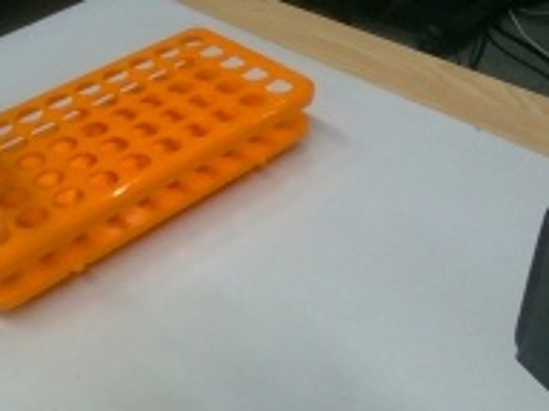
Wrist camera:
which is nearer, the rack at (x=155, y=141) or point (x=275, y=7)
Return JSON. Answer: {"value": "rack at (x=155, y=141)"}
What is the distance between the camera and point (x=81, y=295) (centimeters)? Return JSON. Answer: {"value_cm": 33.3}
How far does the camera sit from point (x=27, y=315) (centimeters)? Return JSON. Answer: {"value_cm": 32.0}
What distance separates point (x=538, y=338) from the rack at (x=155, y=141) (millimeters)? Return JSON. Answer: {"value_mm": 293}
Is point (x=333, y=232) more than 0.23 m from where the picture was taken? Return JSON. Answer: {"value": true}
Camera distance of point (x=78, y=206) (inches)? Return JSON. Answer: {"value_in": 12.5}
